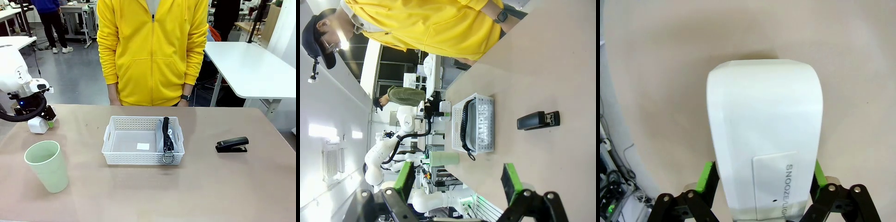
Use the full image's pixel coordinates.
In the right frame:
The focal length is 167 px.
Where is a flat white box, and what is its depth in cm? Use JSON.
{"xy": [764, 116], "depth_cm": 6.9}
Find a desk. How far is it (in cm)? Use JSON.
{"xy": [656, 69], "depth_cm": 11.9}
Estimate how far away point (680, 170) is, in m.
0.163
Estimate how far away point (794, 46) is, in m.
0.116
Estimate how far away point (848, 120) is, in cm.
14.4
